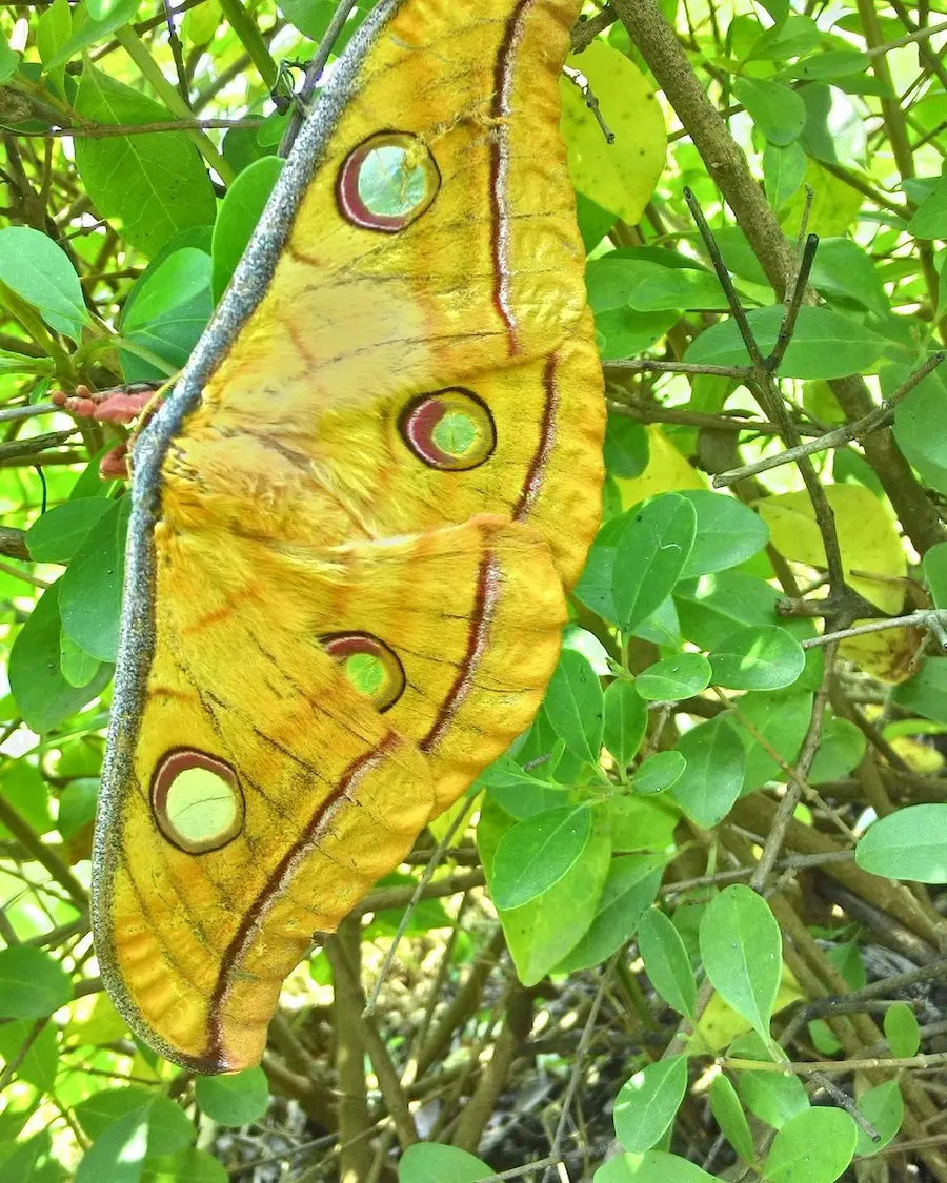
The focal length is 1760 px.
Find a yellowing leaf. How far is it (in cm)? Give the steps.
Location: (630, 126)
Edges: (599, 41), (627, 221)
Span in pixels = sqrt((627 - 599)^2 + (221 - 41)^2) = 182 px
Real span ≈ 2.7 cm
Depth = focal length * real span / span in pixels = 1760 * 2.7 / 182 = 26.1 cm
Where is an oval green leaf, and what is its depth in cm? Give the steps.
Location: (742, 954)
Edges: (729, 888), (764, 1039)
Span in pixels = sqrt((764 - 729)^2 + (1039 - 888)^2) = 155 px
Real span ≈ 2.0 cm
Depth = focal length * real span / span in pixels = 1760 * 2.0 / 155 = 22.7 cm
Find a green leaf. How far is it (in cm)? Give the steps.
Location: (805, 349)
Edges: (693, 342), (886, 344)
Span in pixels = sqrt((886 - 693)^2 + (344 - 342)^2) = 193 px
Real span ≈ 2.7 cm
Depth = focal length * real span / span in pixels = 1760 * 2.7 / 193 = 24.6 cm
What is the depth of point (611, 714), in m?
0.238
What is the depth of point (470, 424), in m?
0.241
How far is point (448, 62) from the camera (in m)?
0.214
